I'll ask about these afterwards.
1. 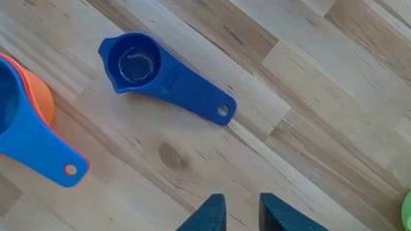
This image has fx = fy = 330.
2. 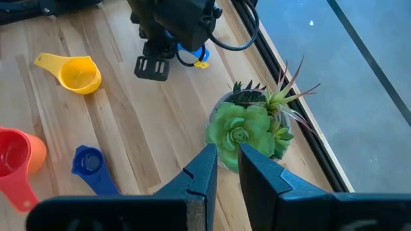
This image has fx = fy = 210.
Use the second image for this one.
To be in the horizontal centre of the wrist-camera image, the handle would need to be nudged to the right.
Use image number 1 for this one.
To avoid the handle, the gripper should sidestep right.
